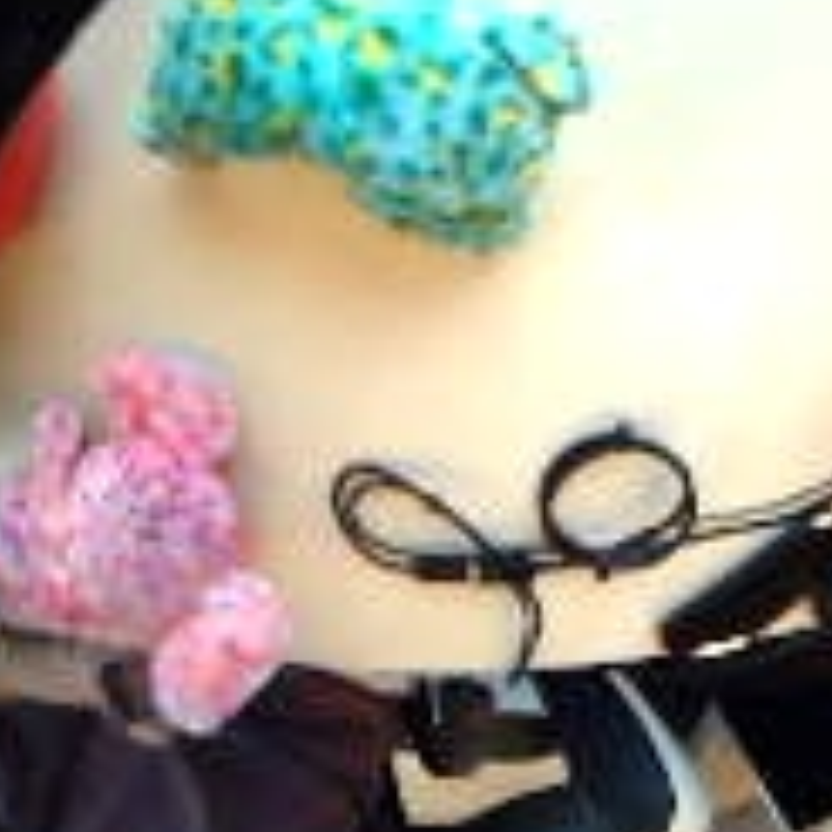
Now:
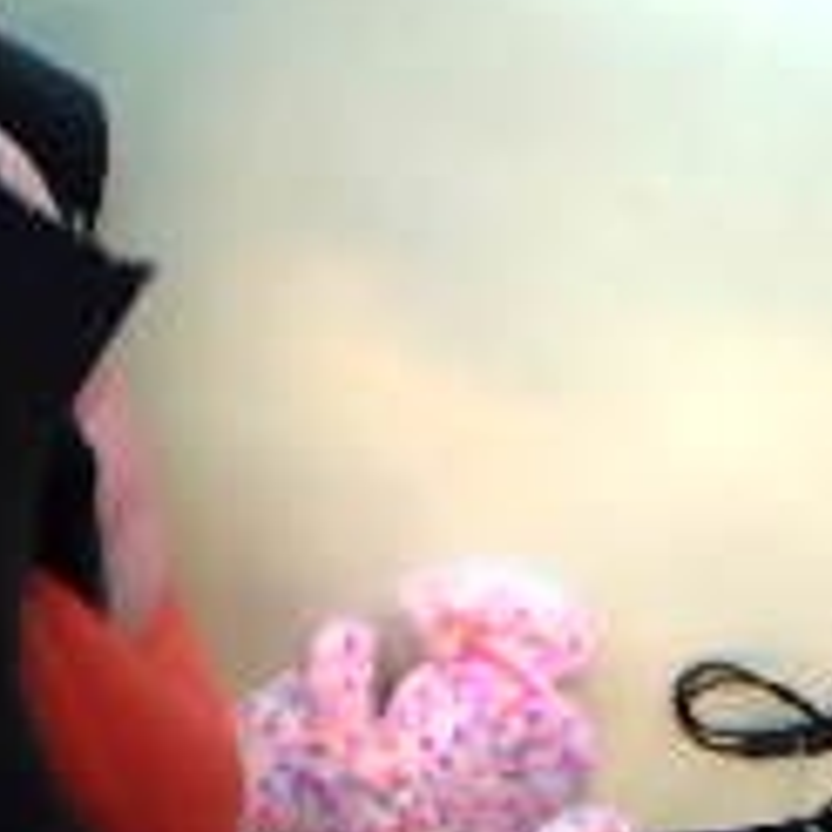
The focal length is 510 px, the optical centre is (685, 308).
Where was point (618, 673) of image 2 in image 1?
[275, 466]
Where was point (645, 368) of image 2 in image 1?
hidden
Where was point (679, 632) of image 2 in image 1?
[322, 425]
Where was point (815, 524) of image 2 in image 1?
[446, 318]
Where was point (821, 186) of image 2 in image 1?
out of view
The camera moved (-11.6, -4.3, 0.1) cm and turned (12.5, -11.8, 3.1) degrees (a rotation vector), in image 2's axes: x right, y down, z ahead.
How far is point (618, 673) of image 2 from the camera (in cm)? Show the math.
Same point in image 1: (275, 466)
Lens distortion: too large to triangulate
Depth by eye ≈ 20.6 cm
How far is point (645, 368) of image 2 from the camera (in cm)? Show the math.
Same point in image 1: hidden, so can't triangulate
Depth by eye ≈ 19.7 cm
